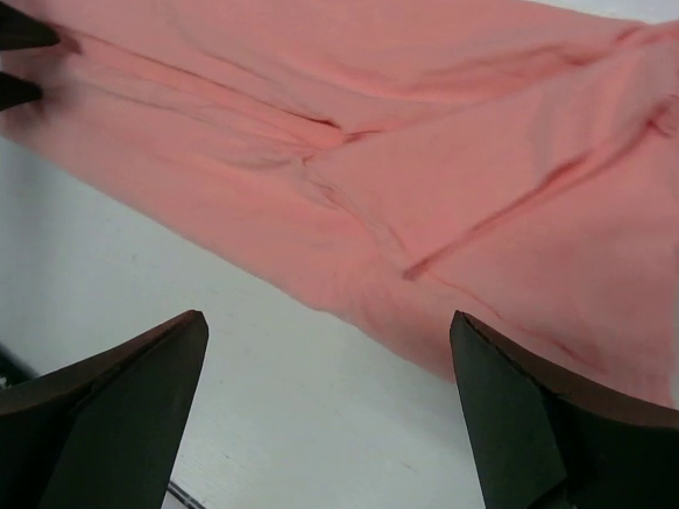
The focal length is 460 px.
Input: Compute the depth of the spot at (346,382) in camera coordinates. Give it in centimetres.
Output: 32.1
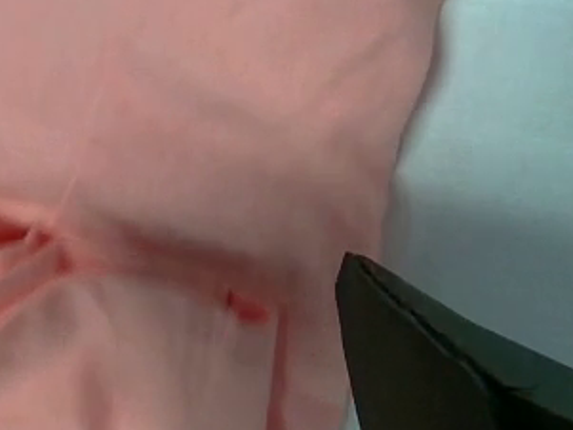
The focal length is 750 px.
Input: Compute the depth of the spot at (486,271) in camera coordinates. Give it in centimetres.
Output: 16.7
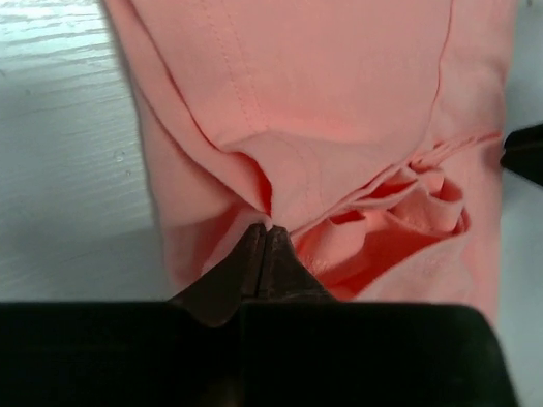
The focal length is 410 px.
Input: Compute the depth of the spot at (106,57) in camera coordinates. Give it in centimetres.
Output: 13.9
